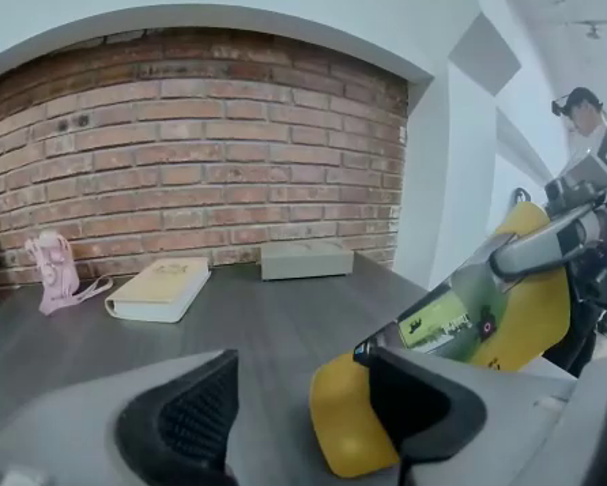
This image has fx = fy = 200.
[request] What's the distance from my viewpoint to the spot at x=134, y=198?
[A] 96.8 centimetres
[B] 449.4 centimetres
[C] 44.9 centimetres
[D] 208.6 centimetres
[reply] [C]
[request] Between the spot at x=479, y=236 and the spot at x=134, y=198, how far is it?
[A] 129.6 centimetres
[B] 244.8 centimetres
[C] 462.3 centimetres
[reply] [A]
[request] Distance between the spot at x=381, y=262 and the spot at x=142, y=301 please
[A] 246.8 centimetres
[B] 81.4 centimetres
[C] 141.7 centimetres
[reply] [B]
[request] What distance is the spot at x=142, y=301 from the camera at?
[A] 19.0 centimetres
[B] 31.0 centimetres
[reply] [B]
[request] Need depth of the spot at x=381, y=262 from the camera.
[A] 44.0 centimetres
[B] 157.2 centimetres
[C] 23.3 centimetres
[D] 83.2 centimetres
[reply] [D]
